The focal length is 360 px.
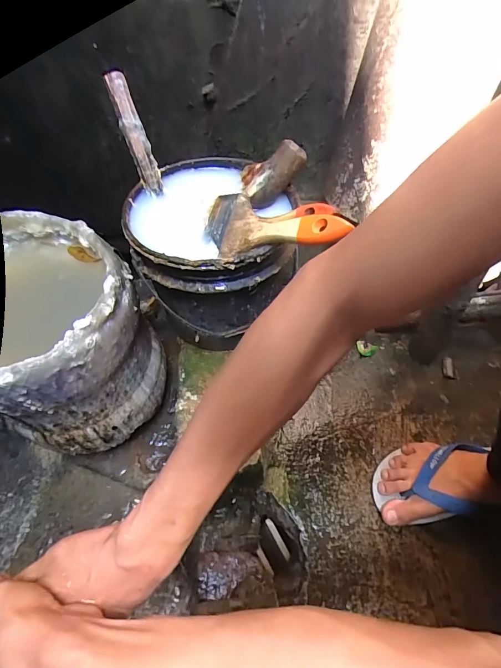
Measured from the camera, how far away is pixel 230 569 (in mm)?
429

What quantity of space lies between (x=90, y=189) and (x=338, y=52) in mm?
394

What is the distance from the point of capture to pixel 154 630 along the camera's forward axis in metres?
0.231

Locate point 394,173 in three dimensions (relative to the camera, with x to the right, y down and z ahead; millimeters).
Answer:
(172, -192, 435)

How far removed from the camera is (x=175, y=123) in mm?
500

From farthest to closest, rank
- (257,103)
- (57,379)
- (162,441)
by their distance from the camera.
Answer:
(162,441) → (257,103) → (57,379)

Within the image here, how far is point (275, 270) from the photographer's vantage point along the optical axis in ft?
1.336

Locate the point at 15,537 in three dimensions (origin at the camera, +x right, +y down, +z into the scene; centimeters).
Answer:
(-34.4, 29.7, 53.2)

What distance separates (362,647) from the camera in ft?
0.633

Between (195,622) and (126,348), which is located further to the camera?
(126,348)

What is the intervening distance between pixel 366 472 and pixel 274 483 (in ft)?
0.433

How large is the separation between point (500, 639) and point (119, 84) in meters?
0.559

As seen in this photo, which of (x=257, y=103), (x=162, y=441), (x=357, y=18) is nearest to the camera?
(x=357, y=18)

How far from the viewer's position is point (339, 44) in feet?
1.431

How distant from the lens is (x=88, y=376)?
399mm

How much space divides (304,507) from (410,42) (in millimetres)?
531

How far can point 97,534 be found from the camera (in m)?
0.297

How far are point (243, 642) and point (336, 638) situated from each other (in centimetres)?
5.2

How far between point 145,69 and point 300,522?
1.971ft

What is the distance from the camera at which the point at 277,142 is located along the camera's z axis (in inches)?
20.62

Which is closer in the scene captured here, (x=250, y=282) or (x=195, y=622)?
(x=195, y=622)

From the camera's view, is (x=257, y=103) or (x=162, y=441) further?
(x=162, y=441)

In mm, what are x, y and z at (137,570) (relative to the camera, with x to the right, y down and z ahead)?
(-84, 177, 272)
